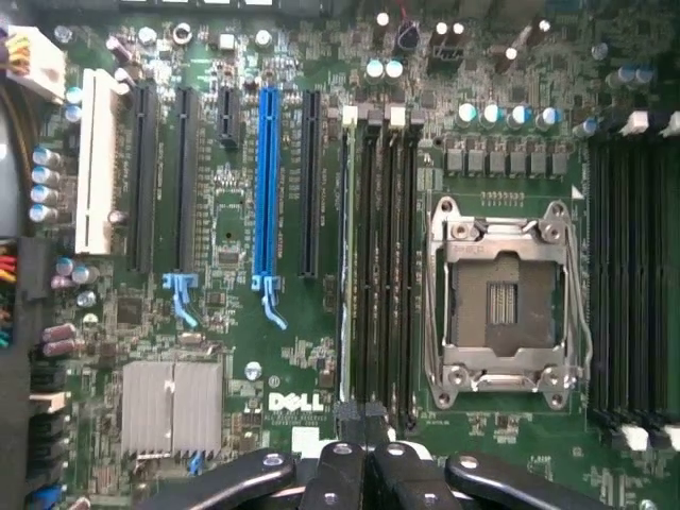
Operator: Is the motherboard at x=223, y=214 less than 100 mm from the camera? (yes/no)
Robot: No
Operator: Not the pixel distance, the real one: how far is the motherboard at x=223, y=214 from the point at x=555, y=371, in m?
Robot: ~0.178 m
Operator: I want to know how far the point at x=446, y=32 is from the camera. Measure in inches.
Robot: ~7.9 in
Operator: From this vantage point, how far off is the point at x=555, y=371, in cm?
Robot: ~20.0 cm
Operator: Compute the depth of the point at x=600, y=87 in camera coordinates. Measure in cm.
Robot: ~21.0 cm
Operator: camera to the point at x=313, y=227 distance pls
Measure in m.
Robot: ~0.200 m
